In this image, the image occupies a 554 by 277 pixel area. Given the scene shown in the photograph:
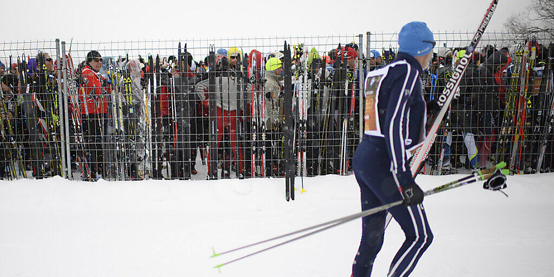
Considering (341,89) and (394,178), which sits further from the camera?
(341,89)

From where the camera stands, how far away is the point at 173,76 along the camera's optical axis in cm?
549

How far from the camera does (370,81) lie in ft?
7.09

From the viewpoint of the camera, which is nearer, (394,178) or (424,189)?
(394,178)

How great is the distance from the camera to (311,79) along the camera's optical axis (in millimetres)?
5395

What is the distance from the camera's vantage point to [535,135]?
5586mm

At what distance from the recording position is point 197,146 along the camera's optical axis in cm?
566

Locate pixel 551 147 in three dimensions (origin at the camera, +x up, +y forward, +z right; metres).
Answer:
(-0.15, 5.47, 4.41)

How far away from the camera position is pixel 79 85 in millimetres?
5500

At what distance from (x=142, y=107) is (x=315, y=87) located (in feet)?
9.33

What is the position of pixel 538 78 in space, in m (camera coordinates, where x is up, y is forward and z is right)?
(0.95, 5.39, 4.15)

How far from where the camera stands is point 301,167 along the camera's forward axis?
17.2 feet

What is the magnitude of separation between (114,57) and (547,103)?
6954mm

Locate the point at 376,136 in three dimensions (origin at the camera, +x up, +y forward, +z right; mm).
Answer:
(11, 2059, 602)

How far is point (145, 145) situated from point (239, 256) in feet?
10.2

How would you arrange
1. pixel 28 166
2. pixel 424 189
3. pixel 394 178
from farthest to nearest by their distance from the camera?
pixel 28 166
pixel 424 189
pixel 394 178

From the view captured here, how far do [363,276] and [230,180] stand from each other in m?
3.37

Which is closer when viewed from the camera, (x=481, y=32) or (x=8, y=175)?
(x=481, y=32)

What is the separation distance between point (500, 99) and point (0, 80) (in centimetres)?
836

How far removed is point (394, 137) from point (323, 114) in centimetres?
369

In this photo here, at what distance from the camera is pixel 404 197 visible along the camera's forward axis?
73.9 inches

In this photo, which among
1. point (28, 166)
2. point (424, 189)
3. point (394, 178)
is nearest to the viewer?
point (394, 178)

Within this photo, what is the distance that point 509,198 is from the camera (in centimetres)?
483
